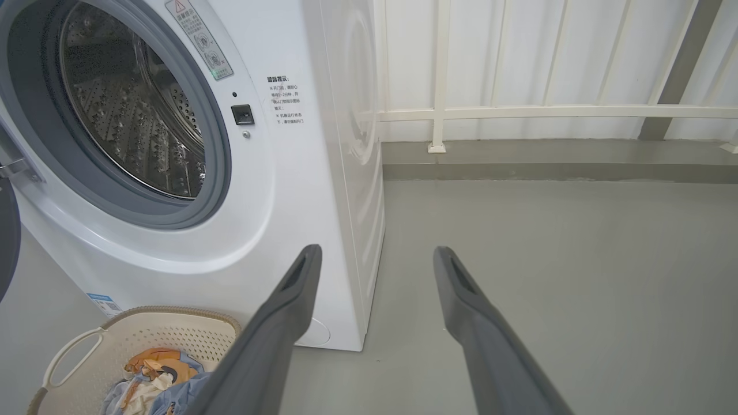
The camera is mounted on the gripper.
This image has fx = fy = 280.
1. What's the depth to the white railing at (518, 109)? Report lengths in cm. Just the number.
105
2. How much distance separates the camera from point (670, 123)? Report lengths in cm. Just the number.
109
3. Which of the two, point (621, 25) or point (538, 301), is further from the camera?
point (621, 25)
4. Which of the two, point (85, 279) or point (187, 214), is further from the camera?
point (85, 279)
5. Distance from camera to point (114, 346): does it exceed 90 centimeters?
Nope
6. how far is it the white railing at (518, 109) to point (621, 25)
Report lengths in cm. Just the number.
37
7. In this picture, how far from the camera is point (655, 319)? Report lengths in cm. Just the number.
55
